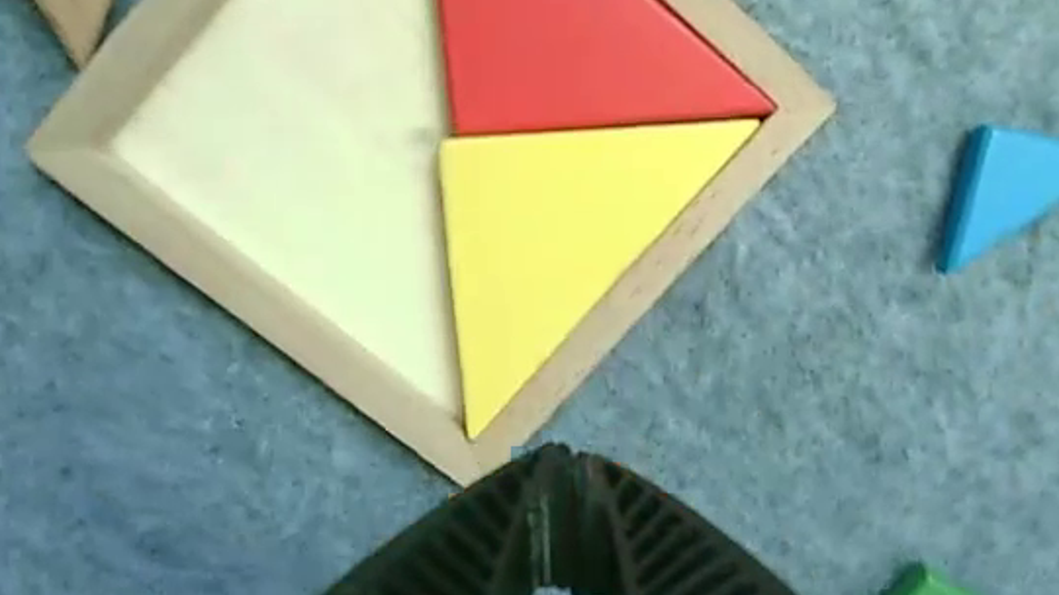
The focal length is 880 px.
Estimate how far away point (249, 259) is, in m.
0.189
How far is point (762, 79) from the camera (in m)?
0.184
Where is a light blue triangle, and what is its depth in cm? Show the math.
Pixel: (1016, 177)
Edge pixels: (980, 127), (1037, 218)
Size in pixels = sqrt((1037 - 980)^2 + (218 - 127)^2) = 107 px
Real size: about 2.3 cm
Distance = focal length * real size / size in pixels = 880 * 2.3 / 107 = 18.9 cm
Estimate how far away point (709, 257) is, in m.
0.199
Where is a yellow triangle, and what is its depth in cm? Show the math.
Pixel: (551, 212)
Edge pixels: (460, 139), (613, 279)
Size in pixels = sqrt((613 - 460)^2 + (279 - 139)^2) = 207 px
Real size: about 4.3 cm
Distance = focal length * real size / size in pixels = 880 * 4.3 / 207 = 18.3 cm
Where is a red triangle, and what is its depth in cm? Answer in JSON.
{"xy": [558, 42], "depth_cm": 17.9}
